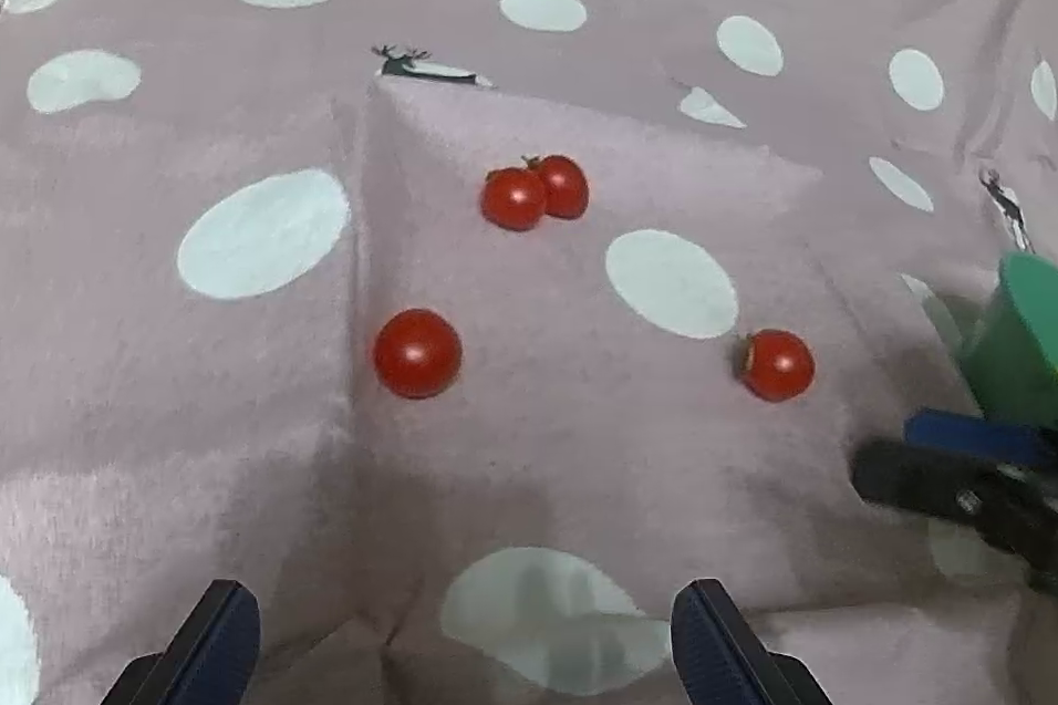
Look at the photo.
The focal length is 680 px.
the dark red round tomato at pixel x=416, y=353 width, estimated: 29 millimeters
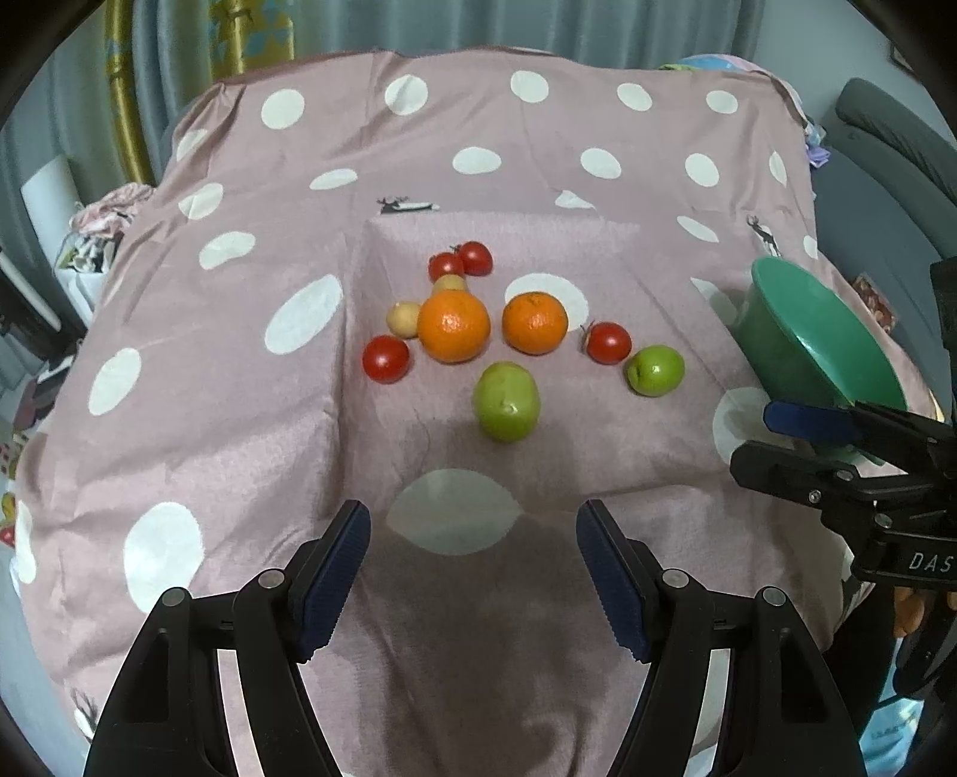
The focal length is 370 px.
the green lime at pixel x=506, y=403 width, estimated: 34 millimeters
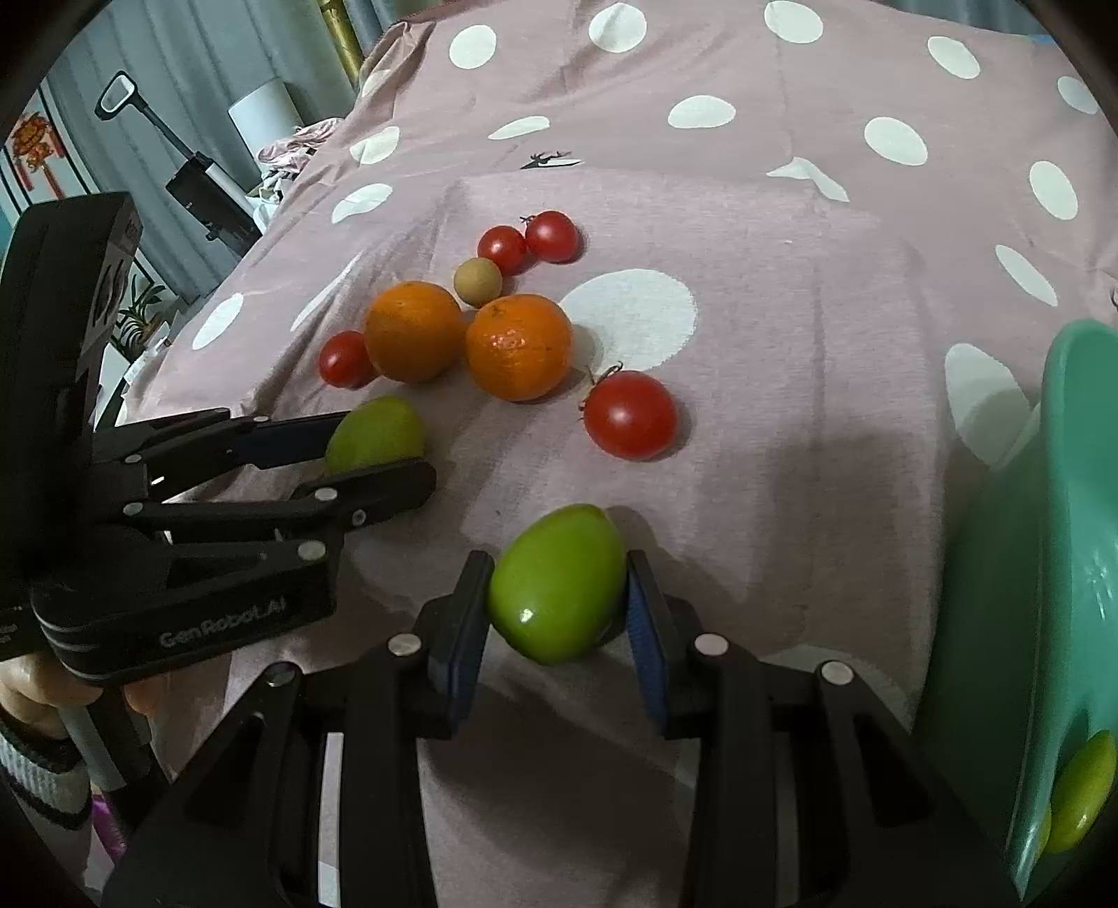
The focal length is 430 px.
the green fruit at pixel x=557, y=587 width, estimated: 31 millimeters
